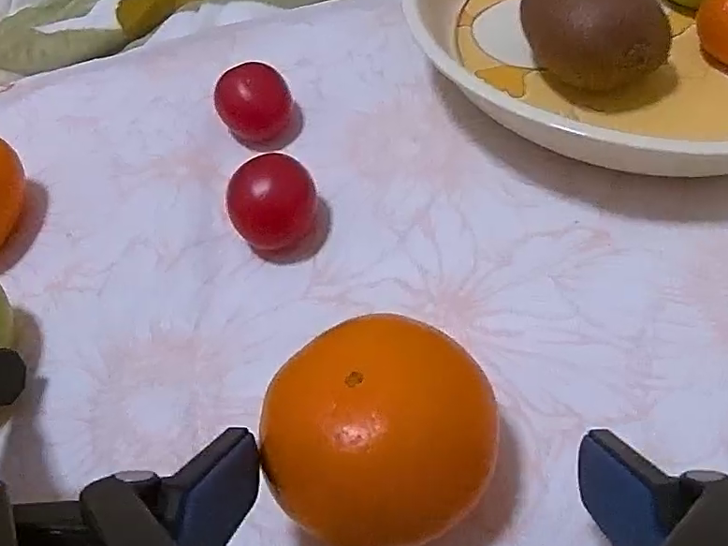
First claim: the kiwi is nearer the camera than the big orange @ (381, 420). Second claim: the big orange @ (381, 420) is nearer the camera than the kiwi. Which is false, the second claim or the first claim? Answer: the first claim
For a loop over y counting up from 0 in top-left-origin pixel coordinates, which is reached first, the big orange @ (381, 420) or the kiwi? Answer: the kiwi
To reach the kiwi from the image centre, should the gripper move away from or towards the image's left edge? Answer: away from
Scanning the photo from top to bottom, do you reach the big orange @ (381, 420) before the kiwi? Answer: no
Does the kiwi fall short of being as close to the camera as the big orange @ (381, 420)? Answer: yes
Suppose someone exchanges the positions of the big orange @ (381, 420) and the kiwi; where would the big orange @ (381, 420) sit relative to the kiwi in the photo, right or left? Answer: right
